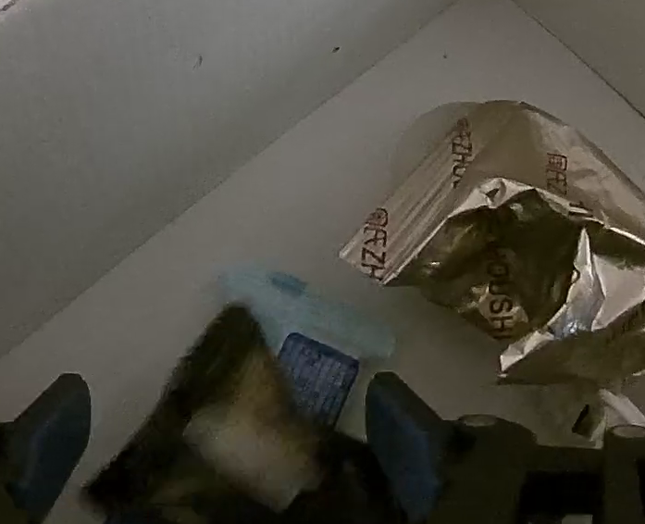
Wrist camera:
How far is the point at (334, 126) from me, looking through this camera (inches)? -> About 8.6 inches
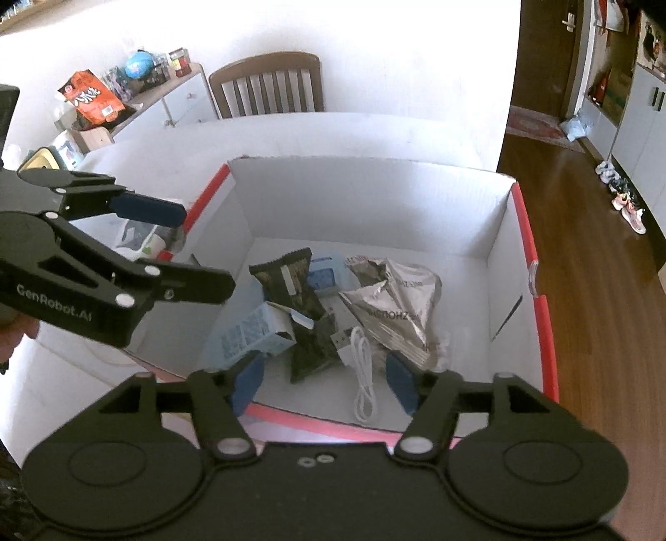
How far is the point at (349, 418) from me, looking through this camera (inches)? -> About 8.8 inches
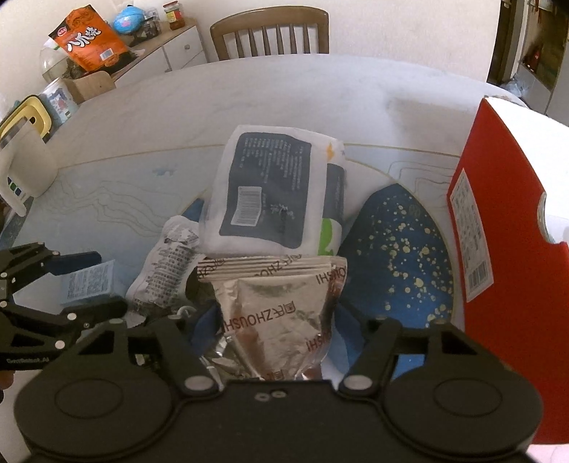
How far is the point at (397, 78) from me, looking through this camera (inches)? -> About 13.4 inches
